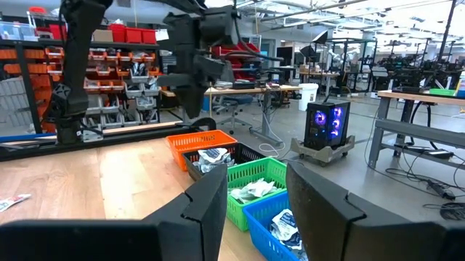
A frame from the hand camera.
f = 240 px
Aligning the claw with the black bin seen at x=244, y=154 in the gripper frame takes 0.01m to the right and 0.19m down.
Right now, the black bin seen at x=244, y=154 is 0.45m from the gripper tips.
